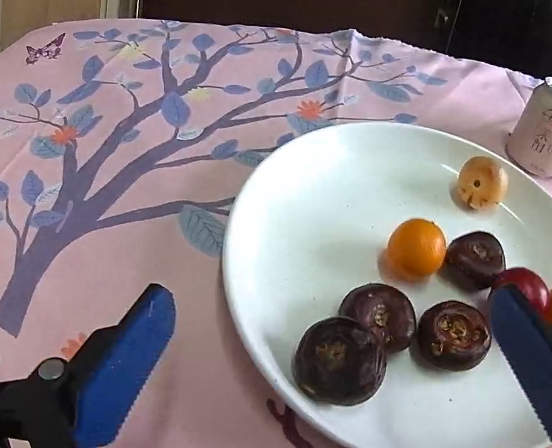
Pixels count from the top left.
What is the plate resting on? The plate is on a pink cloth with a tree pattern.
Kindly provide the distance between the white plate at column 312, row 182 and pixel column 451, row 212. roughly 0.111m
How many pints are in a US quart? 2 pints
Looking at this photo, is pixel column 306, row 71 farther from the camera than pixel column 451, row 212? yes
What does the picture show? A white plate holding several small round fruits sits on a pink cloth with a tree pattern, with gripper fingers at the edges of the view.
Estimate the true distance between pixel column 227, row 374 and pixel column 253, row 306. roughly 0.041m
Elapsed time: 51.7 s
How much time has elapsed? 51.7 s
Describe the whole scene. A large white plate with dark purple, orange, red and light tan round fruits rests on a pink cloth printed with a blue-leaved tree. Blue-padded gripper fingers reach in from the lower left and right. A pinkish can-like object stands at the right edge, and the background is dark.
